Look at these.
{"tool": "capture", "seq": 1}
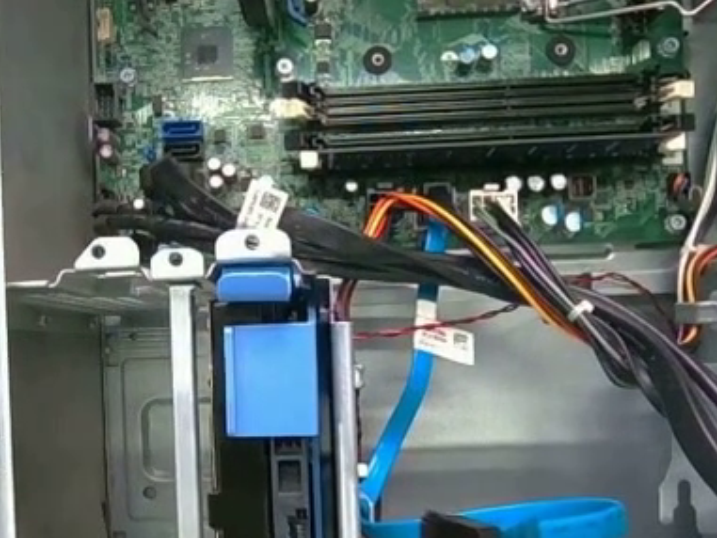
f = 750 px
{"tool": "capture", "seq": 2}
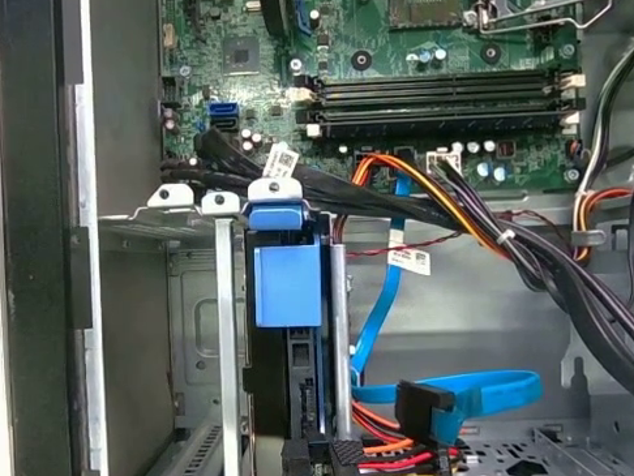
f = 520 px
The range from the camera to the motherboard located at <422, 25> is 314 millimetres.
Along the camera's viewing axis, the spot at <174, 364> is 319 millimetres out.
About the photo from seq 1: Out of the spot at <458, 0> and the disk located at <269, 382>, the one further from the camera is the spot at <458, 0>.
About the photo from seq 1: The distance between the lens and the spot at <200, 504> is 171 millimetres.
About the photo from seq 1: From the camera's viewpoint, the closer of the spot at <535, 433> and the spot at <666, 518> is the spot at <666, 518>.
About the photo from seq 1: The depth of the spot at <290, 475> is 174 millimetres.
